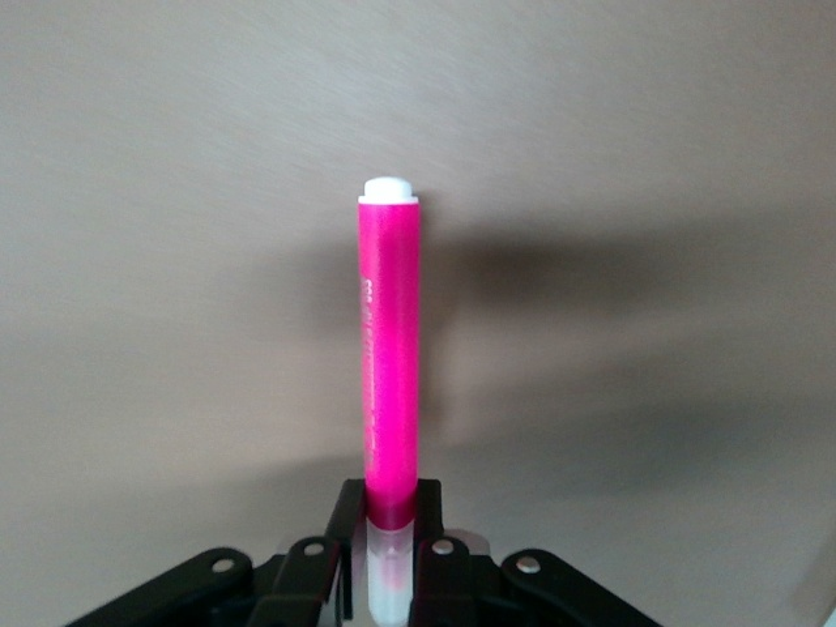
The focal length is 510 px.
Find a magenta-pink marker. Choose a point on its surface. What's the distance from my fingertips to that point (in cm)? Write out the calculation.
Where the fingertips would meet: pixel (390, 510), depth ≈ 16.4 cm
Magenta-pink marker: pixel (387, 209), depth ≈ 12.0 cm
Forward = object depth - fingertip depth = 12.0 - 16.4 = -4.4 cm
Right of the fingertips ≈ 0.2 cm
Down from the fingertips ≈ -8.8 cm
Total distance = sqrt(forward^2 + right^2 + down^2) = sqrt((-4.4)^2 + 0.2^2 + (-8.8)^2) = 9.8 cm
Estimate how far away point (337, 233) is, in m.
0.159
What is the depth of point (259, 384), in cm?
17.9
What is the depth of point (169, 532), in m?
0.198
